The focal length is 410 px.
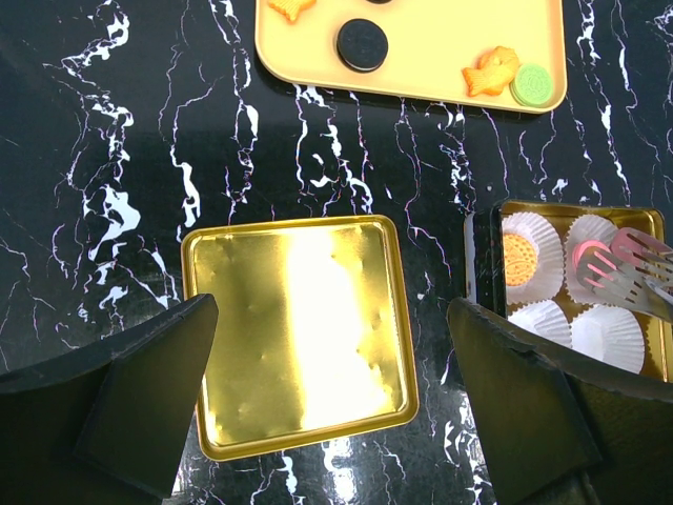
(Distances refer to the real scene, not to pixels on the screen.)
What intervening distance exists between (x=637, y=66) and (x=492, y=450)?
51.9cm

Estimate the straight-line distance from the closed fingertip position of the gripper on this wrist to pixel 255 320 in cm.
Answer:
19.1

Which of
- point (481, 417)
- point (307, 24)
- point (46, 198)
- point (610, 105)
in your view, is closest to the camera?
point (481, 417)

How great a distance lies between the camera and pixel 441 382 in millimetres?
359

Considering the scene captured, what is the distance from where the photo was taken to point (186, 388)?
0.398 feet

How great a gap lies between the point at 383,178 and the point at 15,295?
299mm

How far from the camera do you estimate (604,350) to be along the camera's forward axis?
367mm

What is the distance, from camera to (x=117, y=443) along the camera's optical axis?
83mm

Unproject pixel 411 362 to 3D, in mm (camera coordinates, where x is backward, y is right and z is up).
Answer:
(-352, 63, -91)

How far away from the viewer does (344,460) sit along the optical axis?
1.093 ft

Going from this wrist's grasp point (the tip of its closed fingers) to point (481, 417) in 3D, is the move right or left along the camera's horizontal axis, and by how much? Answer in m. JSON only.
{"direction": "right", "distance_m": 0.043}

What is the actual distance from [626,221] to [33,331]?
19.78 inches

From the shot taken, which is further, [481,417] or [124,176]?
[124,176]

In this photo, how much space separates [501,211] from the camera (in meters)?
0.332

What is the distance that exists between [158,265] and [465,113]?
0.309 meters

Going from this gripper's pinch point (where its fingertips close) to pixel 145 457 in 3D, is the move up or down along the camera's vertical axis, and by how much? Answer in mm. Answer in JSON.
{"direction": "down", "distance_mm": 28}

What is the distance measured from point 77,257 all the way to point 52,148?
0.279 feet

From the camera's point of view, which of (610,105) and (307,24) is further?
(610,105)

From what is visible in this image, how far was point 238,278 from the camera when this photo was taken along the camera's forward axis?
1.071 ft

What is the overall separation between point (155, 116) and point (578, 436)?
35.0cm

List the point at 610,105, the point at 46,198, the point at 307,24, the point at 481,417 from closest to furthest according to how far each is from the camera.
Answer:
the point at 481,417, the point at 46,198, the point at 307,24, the point at 610,105

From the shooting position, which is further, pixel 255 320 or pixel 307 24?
pixel 307 24

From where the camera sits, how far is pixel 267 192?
342 millimetres

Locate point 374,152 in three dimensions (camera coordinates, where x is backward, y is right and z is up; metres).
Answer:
(-0.368, 0.033, 0.094)

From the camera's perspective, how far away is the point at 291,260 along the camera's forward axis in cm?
33.8

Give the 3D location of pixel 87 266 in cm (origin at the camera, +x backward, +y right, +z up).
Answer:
(-30.4, -18.7, -0.8)

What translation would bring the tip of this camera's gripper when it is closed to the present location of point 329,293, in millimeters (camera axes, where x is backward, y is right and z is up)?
(-194, -5, -11)
